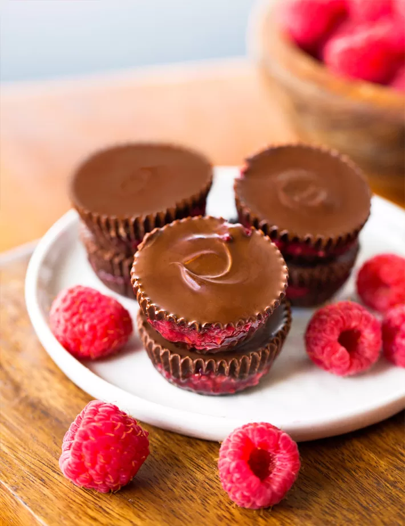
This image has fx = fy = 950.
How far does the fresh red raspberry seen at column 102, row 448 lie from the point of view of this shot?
24.5 cm

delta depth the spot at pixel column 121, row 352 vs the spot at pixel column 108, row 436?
4.4 cm

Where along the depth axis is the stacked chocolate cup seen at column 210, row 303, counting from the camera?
25.6 cm

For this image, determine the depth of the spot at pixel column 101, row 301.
28.2 cm

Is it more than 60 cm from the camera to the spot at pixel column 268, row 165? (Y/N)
N

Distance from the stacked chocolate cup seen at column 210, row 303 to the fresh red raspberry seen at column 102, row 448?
4.7 cm

